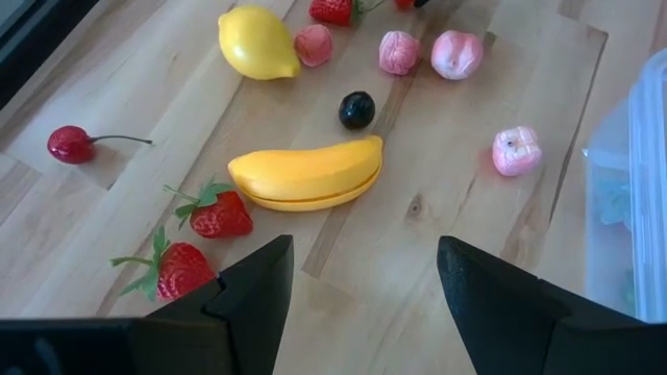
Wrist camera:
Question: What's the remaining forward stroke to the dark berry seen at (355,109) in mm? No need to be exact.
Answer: 123 mm

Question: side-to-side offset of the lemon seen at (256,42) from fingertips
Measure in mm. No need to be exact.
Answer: left: 60 mm

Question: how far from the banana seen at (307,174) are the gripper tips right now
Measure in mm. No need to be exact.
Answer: 88 mm

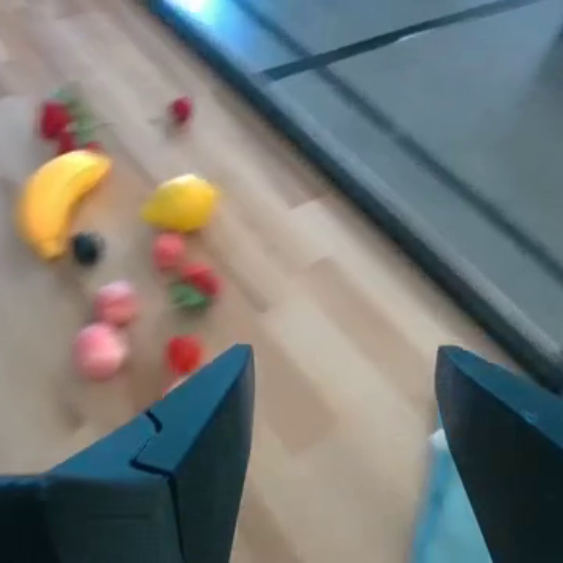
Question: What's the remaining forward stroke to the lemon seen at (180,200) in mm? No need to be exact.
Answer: 285 mm

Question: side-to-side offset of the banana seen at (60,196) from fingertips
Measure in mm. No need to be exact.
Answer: left: 197 mm

